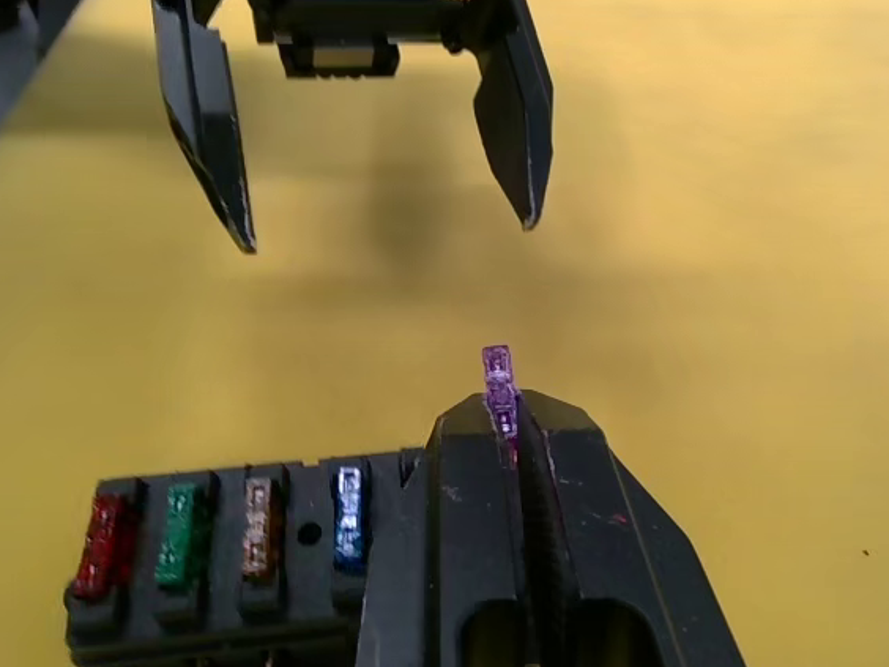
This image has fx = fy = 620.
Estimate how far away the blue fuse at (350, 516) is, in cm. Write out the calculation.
Physical size: about 2.2 cm
Endpoints: (350, 467), (350, 571)
Size in the image = 571 - 467 = 104 px
Distance from the camera = focal length * physical size / size in the image = 620 * 2.2 / 104 = 13.1 cm
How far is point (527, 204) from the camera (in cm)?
16.9
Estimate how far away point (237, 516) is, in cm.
13.0
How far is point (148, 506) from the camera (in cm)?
12.9
